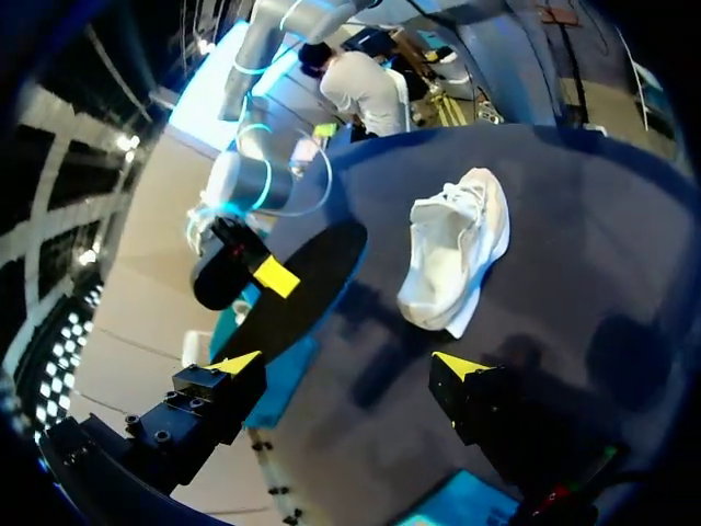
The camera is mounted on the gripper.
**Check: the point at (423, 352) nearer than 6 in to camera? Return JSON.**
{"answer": false}

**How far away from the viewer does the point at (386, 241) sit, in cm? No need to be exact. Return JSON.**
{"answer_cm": 50}

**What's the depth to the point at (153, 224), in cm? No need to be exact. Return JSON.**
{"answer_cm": 174}

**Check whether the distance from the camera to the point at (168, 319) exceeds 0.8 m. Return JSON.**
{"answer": true}

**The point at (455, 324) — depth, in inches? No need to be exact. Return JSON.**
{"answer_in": 12}

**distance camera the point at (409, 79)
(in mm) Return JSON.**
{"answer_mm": 1778}

